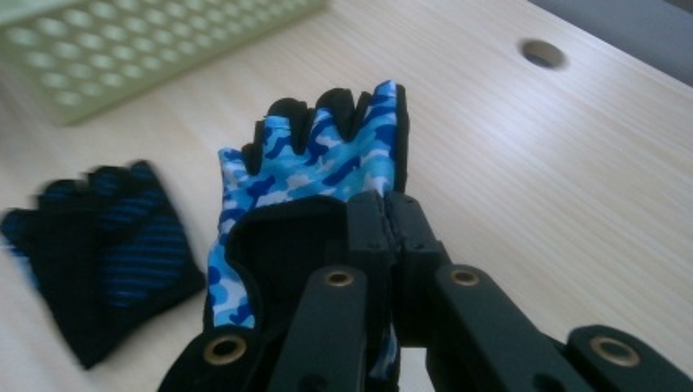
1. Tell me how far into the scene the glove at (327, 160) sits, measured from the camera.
roughly 154 mm
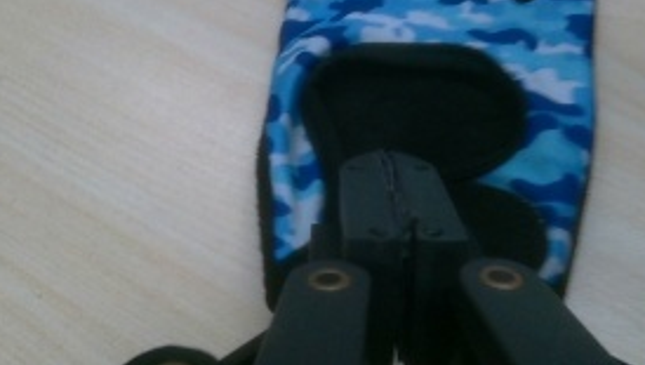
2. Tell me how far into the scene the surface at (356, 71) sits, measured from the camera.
roughly 144 mm
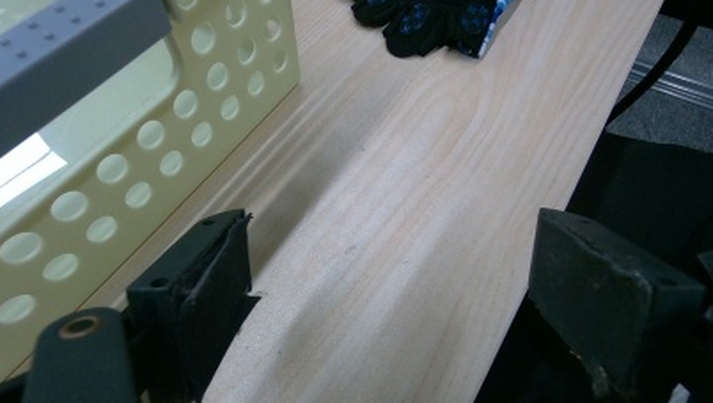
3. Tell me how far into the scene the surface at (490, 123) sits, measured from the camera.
roughly 166 mm
